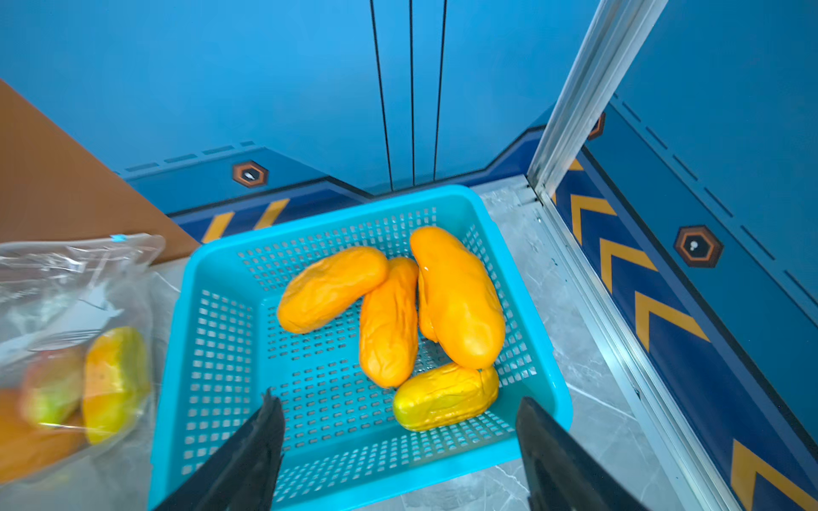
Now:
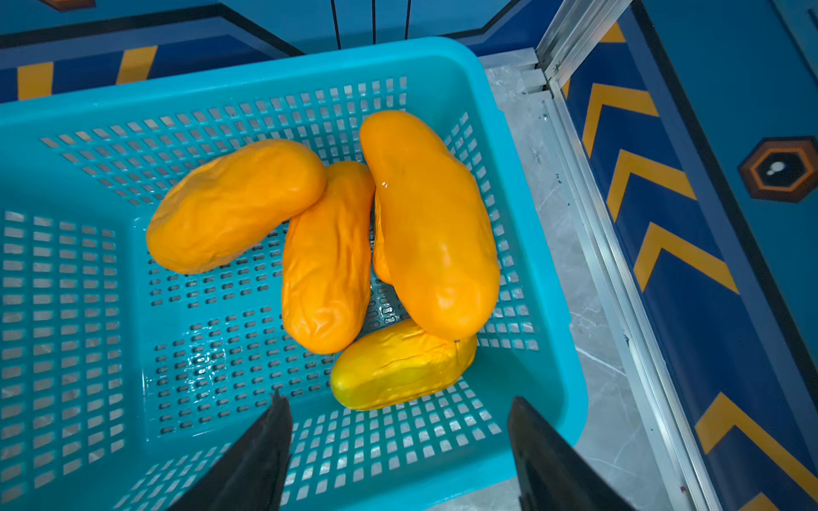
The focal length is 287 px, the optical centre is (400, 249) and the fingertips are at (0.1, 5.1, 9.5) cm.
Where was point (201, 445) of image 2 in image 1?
[297, 462]
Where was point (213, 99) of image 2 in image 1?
[324, 228]
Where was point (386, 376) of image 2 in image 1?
[432, 401]
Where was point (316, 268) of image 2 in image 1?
[383, 324]
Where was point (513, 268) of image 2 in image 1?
[513, 318]
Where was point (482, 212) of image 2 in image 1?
[488, 283]
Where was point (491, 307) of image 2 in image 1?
[500, 342]
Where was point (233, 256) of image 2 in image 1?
[326, 321]
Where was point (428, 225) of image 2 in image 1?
[454, 291]
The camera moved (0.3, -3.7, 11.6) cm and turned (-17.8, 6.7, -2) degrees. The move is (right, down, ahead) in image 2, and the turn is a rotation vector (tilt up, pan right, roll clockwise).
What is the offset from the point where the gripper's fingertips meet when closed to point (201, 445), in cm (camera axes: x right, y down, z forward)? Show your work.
Same point in image 1: (297, 462)
Lens distortion: small
Corrected for the turn = (297, 462) rotated by (17.8, -6.7, 2) degrees = (272, 349)
Parallax in y = 349 - 445 = -96 px
Pixels from centre = 349 - 249 = 100 px
Depth = (focal length * move down - pixels from centre * move ahead) / parallax = (287 * (-3.7) - 100 * 11.6) / (-96) = (-1061.9 - 1160) / (-96) = -2221.9 / (-96) = 23.1 cm
Right of the camera: about -16.0 cm
Down from the camera: about 14.7 cm
From the fingertips = (right, down, depth) - fingertips = (-16.0, 14.7, 23.1) - (0.1, 5.1, 9.5) = (-16.1, 9.6, 13.6) cm
Between the fingers? no
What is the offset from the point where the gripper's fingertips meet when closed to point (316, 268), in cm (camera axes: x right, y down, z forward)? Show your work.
Same point in image 1: (383, 324)
Lens distortion: small, but non-square pixels can throw off triangulation
Estimated depth: about 20.8 cm
Right of the camera = (x - centre x) * depth / focal length = (316 - 400) * 20.8 / 287 = -6.1 cm
Down from the camera = (y - centre y) * depth / focal length = (268 - 249) * 20.8 / 287 = 1.4 cm
From the fingertips = (right, down, depth) - fingertips = (-6.1, 1.4, 20.8) - (0.1, 5.1, 9.5) = (-6.2, -3.7, 11.3) cm
Between the fingers? no
